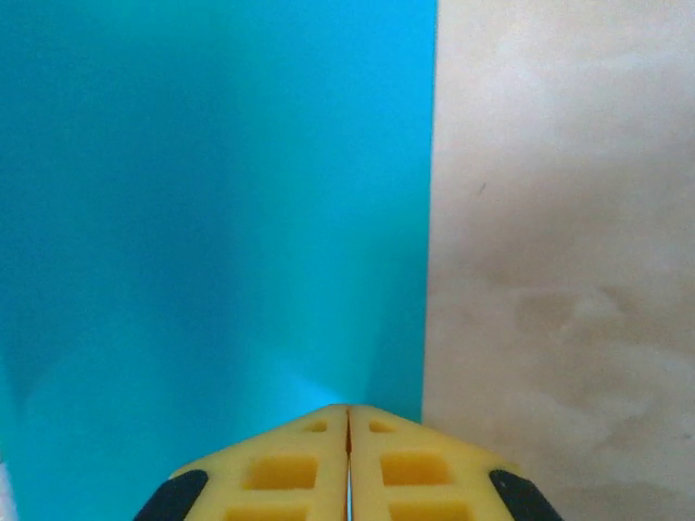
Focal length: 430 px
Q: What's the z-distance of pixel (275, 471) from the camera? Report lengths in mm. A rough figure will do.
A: about 72 millimeters
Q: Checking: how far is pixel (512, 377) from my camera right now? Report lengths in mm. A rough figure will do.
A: about 78 millimeters
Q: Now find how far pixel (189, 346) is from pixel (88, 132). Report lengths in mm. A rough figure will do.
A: about 59 millimeters
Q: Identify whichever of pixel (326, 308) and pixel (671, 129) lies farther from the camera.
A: pixel (326, 308)
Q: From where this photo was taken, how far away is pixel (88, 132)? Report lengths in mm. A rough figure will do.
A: about 105 millimeters
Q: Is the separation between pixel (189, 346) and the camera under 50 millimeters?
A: no
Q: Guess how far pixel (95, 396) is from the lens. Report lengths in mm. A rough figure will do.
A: about 122 millimeters
